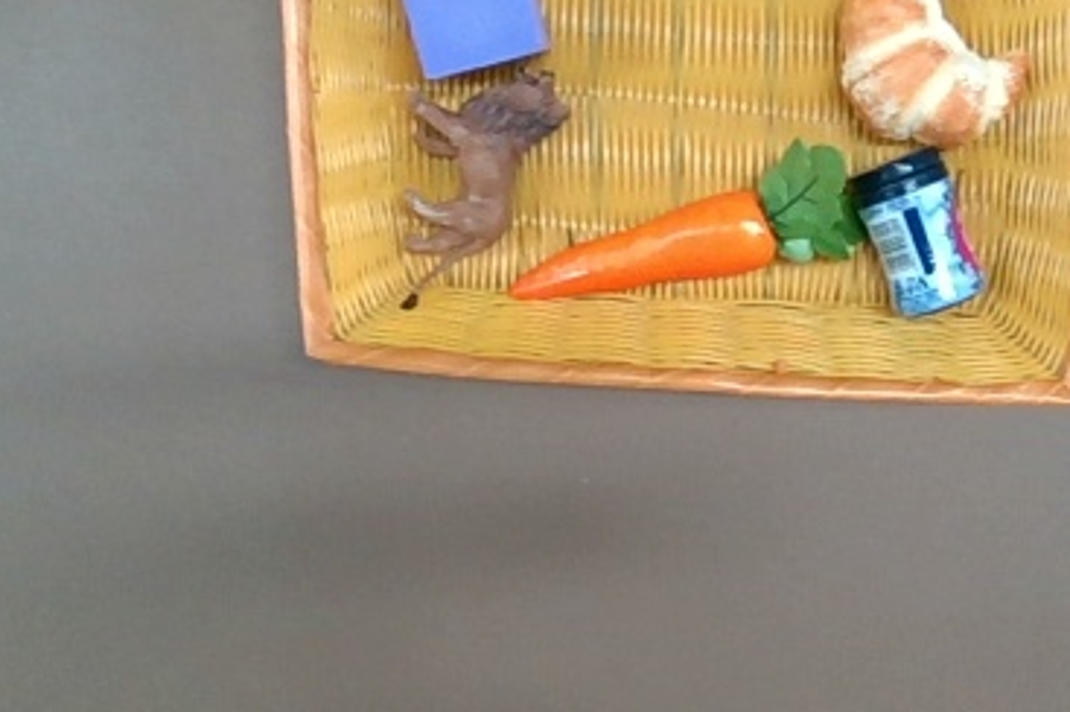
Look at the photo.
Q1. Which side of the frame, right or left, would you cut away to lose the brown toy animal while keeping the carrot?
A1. left

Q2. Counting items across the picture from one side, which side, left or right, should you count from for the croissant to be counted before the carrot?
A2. right

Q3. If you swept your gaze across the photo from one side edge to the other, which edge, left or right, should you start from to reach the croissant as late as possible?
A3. left

